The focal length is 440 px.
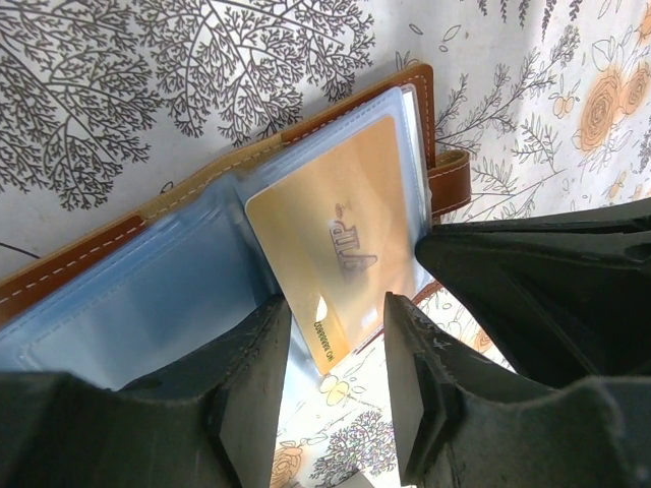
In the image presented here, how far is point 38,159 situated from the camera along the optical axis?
99 millimetres

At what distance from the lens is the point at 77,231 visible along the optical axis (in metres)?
0.109

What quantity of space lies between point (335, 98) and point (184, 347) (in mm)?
87

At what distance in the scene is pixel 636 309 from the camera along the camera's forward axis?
4.88 inches

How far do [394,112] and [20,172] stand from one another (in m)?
0.097

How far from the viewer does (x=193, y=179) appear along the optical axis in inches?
4.69

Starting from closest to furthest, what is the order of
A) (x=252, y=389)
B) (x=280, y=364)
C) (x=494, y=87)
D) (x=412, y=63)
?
(x=252, y=389), (x=280, y=364), (x=412, y=63), (x=494, y=87)

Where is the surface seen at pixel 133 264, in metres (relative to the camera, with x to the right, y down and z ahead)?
(-0.045, 0.005, 0.106)

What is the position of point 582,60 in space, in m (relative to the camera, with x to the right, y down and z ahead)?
(0.127, -0.091, 0.209)

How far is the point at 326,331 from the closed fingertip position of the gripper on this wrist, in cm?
1.5

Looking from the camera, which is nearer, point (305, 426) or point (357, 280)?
point (357, 280)

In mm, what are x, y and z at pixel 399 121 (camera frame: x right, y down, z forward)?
(23, -38, 136)

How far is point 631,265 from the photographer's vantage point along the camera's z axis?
4.61 inches

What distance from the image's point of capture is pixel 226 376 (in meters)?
0.076

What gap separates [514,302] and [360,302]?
5.5 cm

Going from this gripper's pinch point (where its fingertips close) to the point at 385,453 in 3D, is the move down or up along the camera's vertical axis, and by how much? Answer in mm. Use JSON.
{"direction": "down", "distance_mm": 97}

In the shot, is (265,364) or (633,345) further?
(633,345)

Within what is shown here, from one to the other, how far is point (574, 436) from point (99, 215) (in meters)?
0.111

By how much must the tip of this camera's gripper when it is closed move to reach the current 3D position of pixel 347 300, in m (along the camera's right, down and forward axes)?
(0.003, 0.000, 0.008)

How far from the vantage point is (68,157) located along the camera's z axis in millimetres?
102

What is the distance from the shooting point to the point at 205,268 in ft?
0.391

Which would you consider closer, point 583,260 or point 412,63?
point 583,260

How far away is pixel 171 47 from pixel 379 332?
13.6 centimetres

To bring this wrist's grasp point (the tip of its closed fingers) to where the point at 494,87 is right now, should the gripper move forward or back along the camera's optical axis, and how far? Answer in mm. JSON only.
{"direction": "forward", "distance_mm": 30}

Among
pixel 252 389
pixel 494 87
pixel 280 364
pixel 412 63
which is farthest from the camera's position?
pixel 494 87

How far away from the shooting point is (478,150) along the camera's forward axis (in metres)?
0.189
